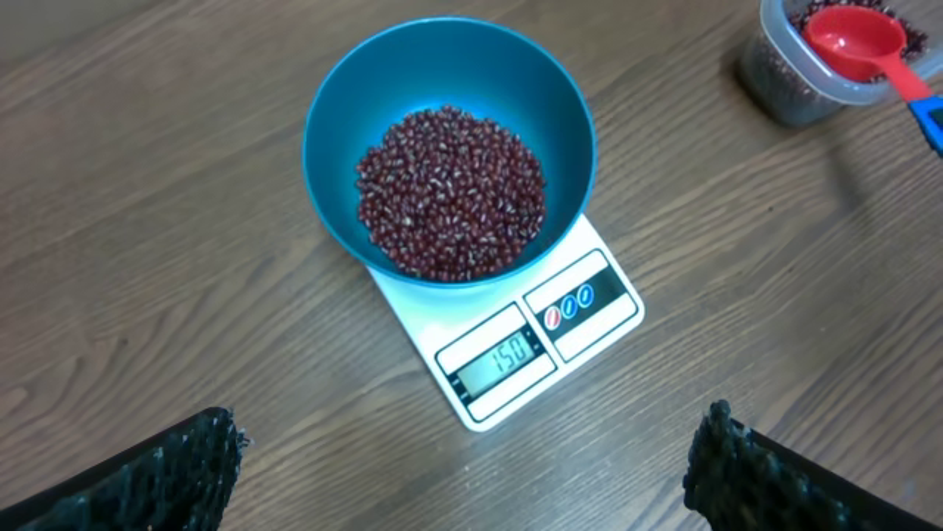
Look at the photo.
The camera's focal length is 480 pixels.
**Distance and direction, both horizontal and vertical, from the gripper's aim to the bright blue bowl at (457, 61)?**
0.01 metres left; 0.05 metres up

**What is the Euclidean distance from the gripper fingertips to the white scale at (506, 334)?**
0.24 metres

**How far does the camera sit from the bright blue bowl?**
0.32 metres

